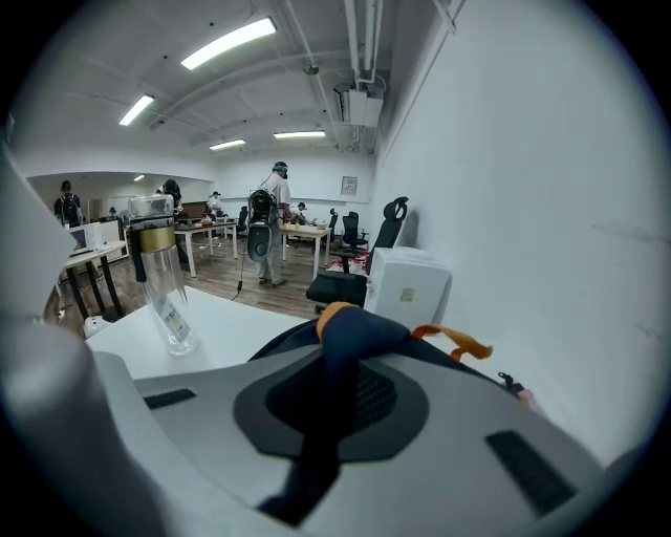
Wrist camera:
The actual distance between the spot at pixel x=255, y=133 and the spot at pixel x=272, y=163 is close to 101 cm.
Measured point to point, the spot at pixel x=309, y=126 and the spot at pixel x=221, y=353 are 465 cm apart.
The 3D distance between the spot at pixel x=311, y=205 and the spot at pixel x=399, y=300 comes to 447 cm.
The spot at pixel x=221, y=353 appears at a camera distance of 21 cm.
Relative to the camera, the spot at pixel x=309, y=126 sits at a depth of 311 cm.
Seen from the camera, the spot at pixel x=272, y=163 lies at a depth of 414 cm.
